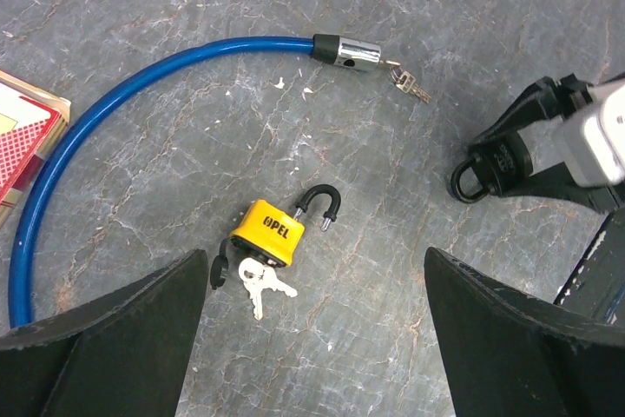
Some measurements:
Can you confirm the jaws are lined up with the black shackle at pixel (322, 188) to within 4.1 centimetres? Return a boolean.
False
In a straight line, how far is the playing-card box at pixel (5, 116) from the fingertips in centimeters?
23.5 centimetres.
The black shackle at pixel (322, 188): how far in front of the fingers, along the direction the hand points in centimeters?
12.9 centimetres.
